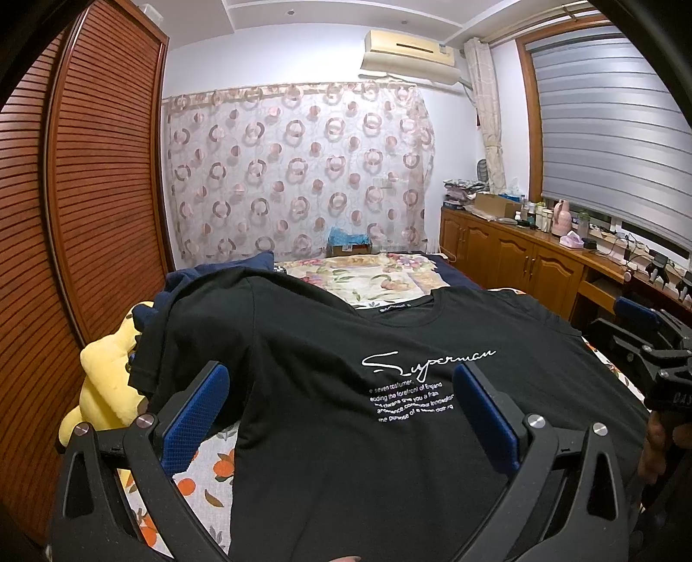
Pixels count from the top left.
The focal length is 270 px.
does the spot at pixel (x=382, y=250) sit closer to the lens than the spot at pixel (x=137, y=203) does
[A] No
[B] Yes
A
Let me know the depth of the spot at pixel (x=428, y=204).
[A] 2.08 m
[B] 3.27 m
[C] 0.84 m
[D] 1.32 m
A
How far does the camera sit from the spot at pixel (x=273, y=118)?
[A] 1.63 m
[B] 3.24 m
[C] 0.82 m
A
